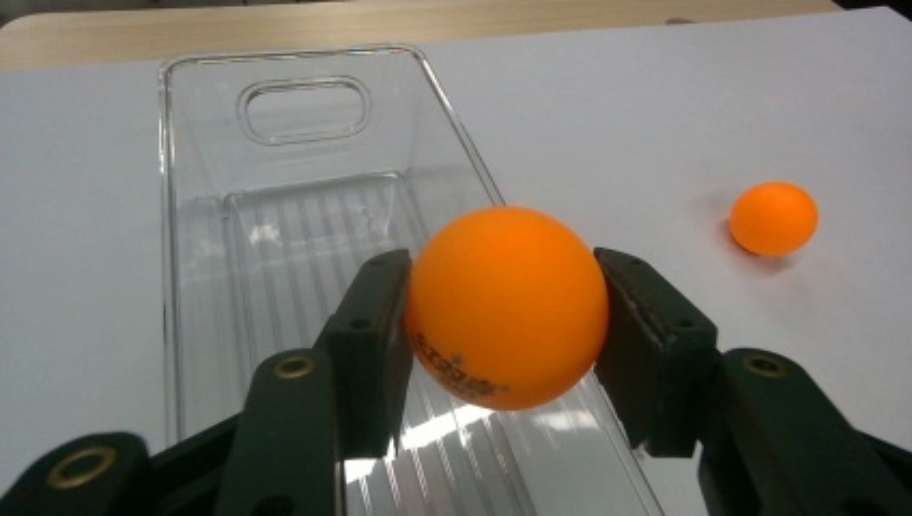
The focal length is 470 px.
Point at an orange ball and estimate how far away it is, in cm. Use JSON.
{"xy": [506, 308], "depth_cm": 6.7}
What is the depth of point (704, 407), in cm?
6.9
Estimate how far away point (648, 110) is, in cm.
32.2
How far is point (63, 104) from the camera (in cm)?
24.4
